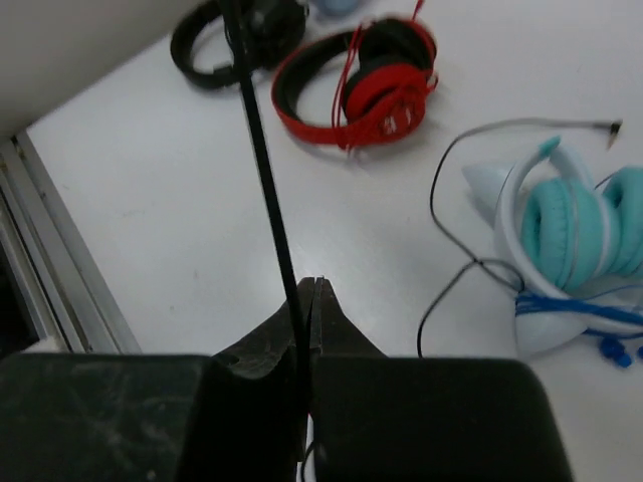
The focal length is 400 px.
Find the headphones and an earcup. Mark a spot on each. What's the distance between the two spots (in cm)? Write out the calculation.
Headphones: pixel (383, 97), depth ≈ 37.6 cm
Earcup: pixel (624, 191), depth ≈ 29.3 cm
Gap in the image plane ≈ 19.7 cm
Depth gap = 37.6 - 29.3 = 8.3 cm
Distance = √(gap in the image plane² + depth gap²) = √(19.7² + 8.3²) = 21.4 cm
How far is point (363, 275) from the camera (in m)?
0.371
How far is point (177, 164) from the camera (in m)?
0.482
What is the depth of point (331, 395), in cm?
3.2
